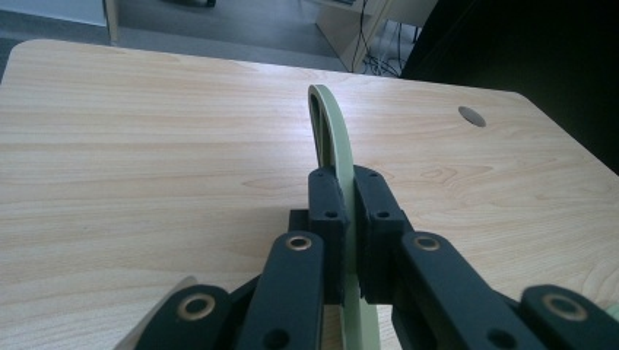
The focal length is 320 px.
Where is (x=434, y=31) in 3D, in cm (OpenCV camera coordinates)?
(58.2, -67.4, 147.3)

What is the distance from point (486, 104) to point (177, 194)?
53.4cm

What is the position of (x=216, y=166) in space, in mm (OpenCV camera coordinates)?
(-75, -7, 256)

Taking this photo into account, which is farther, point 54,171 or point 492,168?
point 492,168

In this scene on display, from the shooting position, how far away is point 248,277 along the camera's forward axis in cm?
20.5

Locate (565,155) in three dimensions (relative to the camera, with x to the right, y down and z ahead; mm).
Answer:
(424, -33, 520)

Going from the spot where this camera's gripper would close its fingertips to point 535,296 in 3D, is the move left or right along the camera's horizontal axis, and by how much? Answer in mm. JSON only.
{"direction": "right", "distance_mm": 31}

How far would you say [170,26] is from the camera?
141.9cm

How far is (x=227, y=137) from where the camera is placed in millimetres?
282

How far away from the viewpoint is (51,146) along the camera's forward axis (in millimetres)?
219

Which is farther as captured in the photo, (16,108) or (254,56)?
(254,56)

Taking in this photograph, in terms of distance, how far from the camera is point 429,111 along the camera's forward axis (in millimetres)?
453

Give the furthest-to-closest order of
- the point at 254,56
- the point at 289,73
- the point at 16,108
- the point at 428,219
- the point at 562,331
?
the point at 254,56 → the point at 289,73 → the point at 428,219 → the point at 16,108 → the point at 562,331

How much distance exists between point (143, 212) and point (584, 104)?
4.074ft

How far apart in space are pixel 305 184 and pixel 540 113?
0.582 metres

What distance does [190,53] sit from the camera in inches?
52.63

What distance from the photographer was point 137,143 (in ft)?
0.804

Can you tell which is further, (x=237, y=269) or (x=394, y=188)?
(x=394, y=188)

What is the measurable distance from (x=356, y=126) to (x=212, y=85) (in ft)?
0.535

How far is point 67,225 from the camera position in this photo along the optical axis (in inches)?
7.44

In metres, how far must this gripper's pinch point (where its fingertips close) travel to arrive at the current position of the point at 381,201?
0.030

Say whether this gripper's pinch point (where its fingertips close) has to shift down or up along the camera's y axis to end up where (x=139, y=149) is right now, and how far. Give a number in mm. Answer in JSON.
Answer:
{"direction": "up", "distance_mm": 27}

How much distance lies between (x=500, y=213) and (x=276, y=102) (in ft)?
0.895

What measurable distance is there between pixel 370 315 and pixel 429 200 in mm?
247

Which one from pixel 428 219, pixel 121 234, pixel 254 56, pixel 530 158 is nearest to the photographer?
pixel 121 234

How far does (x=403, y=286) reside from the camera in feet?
0.240

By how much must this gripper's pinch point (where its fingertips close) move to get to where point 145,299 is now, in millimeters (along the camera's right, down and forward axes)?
(-102, 63, 64)
